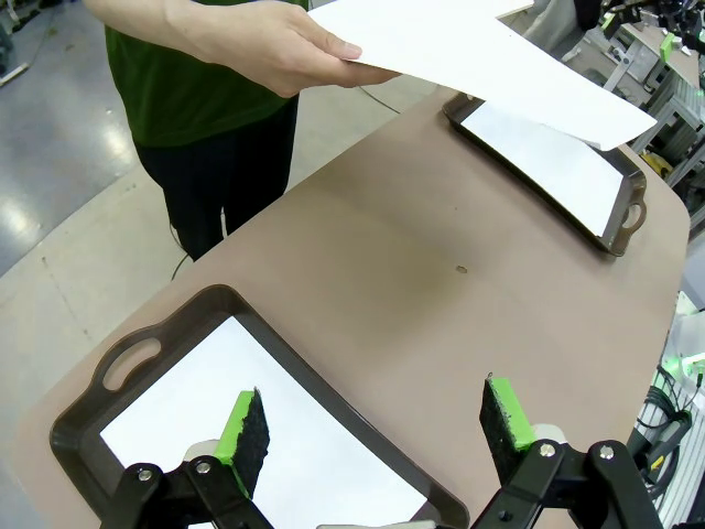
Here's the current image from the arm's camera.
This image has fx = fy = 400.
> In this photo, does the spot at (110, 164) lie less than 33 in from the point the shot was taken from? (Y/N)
N
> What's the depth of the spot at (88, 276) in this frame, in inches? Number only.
51.0
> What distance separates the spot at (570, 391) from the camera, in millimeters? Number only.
459
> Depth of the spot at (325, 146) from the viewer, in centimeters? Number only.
174.4
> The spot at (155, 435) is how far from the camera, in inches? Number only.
14.2
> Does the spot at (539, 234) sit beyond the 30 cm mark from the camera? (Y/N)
Y
